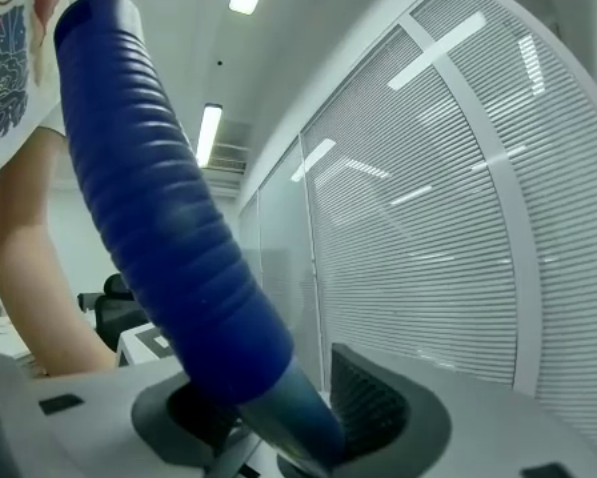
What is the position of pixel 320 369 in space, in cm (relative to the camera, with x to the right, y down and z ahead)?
(18.3, 102.7, 140.3)

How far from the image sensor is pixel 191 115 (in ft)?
8.957

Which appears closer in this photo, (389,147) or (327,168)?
(389,147)

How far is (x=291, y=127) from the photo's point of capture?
7.192 feet

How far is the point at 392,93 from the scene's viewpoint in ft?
3.299

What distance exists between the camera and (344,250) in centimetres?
132.5

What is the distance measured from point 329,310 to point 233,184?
328.2cm

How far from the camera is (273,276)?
2.354m

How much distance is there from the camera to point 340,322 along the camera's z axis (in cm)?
128.1

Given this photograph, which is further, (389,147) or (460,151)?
(389,147)

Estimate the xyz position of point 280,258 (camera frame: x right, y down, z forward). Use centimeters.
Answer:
(-20.0, 22.4, 221.6)

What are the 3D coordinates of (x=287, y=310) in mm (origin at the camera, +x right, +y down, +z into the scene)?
(-114, 748, 1998)

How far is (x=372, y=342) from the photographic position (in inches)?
40.41

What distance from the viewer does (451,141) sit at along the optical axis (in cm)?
72.3

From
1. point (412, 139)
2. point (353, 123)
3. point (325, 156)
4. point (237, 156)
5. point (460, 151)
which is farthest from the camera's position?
point (237, 156)

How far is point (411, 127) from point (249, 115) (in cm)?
292.7

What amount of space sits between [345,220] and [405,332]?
77.5 cm

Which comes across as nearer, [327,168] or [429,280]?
[429,280]

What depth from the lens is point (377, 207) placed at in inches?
43.46

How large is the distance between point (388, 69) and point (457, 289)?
4.356ft

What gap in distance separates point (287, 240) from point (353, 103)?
4.618 feet

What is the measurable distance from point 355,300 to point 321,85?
6.272ft

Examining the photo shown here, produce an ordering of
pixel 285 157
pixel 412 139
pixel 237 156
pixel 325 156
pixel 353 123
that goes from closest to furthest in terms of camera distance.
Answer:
pixel 412 139 → pixel 353 123 → pixel 325 156 → pixel 285 157 → pixel 237 156
